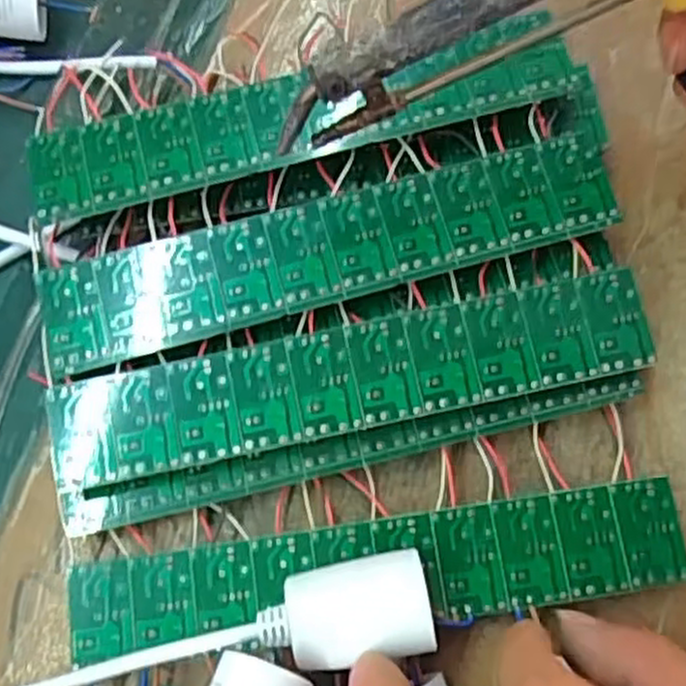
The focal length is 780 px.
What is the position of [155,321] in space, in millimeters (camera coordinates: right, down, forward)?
(-64, -7, 270)

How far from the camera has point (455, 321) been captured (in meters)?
0.27

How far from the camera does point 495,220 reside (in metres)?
0.28

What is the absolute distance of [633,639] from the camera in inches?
9.12

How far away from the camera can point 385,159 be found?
0.29m

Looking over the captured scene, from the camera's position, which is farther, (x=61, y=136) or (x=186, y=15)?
(x=186, y=15)

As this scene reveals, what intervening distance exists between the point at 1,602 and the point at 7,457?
0.169ft

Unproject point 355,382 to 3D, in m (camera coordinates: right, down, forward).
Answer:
(0.004, 0.013, 0.262)

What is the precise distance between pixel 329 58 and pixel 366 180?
84 millimetres

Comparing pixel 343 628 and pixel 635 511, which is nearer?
pixel 343 628

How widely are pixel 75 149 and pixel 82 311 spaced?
0.06 meters

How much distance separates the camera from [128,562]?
259mm

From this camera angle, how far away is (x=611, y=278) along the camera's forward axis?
0.882ft

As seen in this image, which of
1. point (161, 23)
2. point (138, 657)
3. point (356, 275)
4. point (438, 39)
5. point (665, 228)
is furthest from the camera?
point (161, 23)

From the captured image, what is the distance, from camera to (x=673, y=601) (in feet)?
0.86

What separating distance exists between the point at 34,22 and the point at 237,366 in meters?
0.18

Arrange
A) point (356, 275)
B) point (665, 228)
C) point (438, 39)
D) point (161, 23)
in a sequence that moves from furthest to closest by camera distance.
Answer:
point (161, 23), point (665, 228), point (356, 275), point (438, 39)

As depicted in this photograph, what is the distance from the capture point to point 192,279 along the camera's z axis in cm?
27.3

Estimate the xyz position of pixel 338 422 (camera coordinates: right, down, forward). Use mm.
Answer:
(-2, 27, 259)

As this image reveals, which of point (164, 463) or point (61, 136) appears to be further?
point (61, 136)

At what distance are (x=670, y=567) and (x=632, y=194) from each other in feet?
0.48

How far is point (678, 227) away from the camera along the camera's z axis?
30.4 centimetres

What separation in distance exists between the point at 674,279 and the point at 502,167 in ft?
0.27
